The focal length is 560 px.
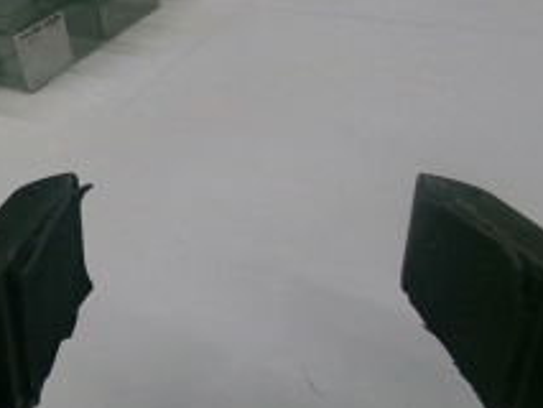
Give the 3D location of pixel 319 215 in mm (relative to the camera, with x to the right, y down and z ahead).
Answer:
(16, 4, 196)

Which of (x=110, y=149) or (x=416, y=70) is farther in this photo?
(x=416, y=70)

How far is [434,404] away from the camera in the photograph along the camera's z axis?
0.143 m

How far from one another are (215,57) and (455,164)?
0.139 m

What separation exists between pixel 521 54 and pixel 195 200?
18.2 cm

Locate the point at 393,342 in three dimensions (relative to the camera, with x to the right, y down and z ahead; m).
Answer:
(0.033, 0.038, 0.156)

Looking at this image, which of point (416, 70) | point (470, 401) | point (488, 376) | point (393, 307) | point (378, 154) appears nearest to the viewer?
point (488, 376)

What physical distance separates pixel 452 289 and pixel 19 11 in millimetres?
236

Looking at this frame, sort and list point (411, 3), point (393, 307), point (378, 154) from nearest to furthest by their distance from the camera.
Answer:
point (393, 307), point (378, 154), point (411, 3)

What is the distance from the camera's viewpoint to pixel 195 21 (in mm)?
333

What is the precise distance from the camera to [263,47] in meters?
0.300

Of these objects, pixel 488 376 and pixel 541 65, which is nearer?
pixel 488 376

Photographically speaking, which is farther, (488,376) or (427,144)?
(427,144)

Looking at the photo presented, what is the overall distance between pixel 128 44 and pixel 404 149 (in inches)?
6.84

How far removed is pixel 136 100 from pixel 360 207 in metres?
0.125

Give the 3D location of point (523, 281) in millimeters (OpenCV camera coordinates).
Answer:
(33, 10, 78)

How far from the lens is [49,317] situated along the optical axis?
7.9 cm

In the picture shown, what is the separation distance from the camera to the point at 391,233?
188mm

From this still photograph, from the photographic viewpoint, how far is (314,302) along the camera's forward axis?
6.56 inches

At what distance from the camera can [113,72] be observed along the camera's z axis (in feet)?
0.931

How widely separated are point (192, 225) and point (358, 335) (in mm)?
68

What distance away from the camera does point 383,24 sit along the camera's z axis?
1.042 ft

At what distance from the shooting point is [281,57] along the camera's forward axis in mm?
290
